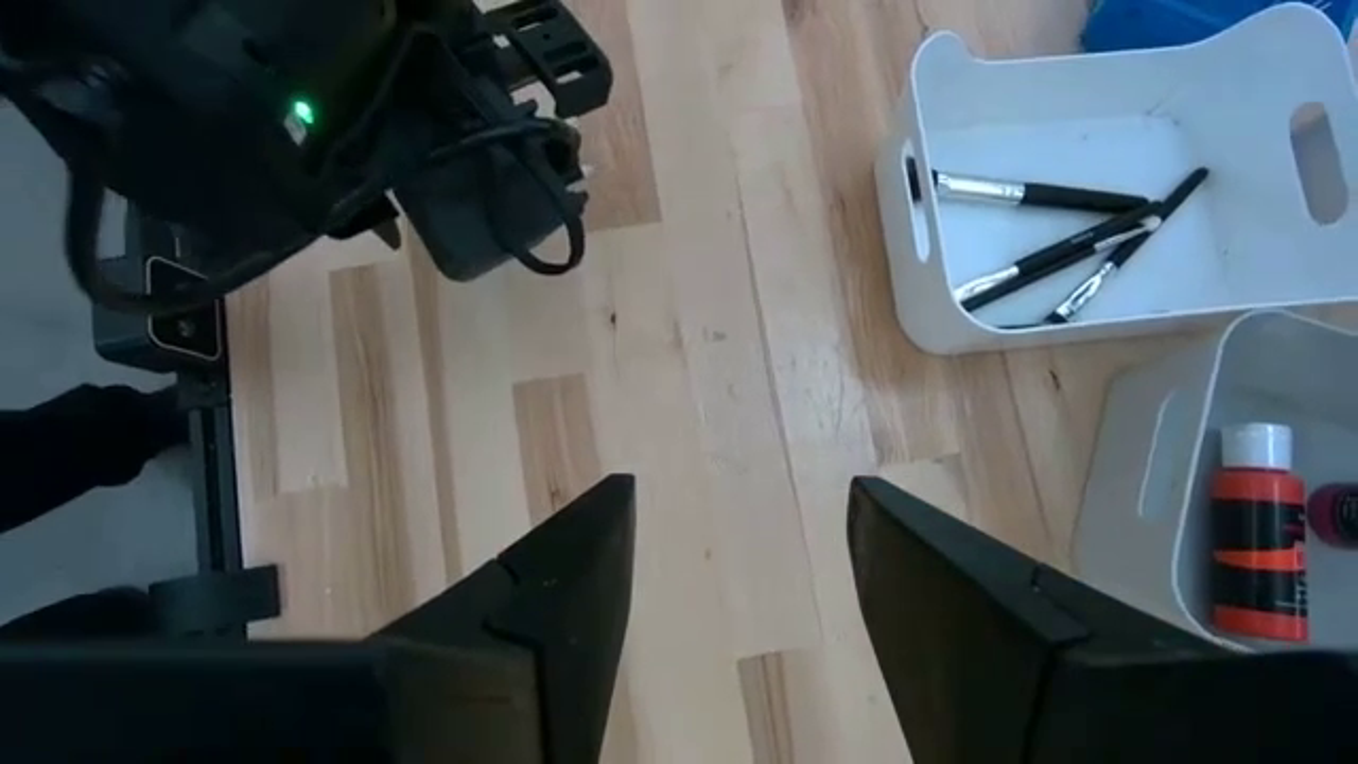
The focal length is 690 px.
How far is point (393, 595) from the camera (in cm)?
33.5
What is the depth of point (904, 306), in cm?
34.2
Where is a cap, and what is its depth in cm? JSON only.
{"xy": [1257, 444], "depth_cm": 32.8}
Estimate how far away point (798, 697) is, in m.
0.332
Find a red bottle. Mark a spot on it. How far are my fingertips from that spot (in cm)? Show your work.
Where the fingertips would meet: pixel (746, 503), depth ≈ 10.9 cm
Red bottle: pixel (1257, 487), depth ≈ 32.2 cm
Forward = object depth − fingertip depth = 32.2 − 10.9 = 21.3 cm
Right of the fingertips ≈ 26.2 cm
Down from the fingertips ≈ 2.9 cm
Straight-line distance = √(forward² + right² + down²) = √(21.3² + 26.2² + 2.9²) = 33.9 cm
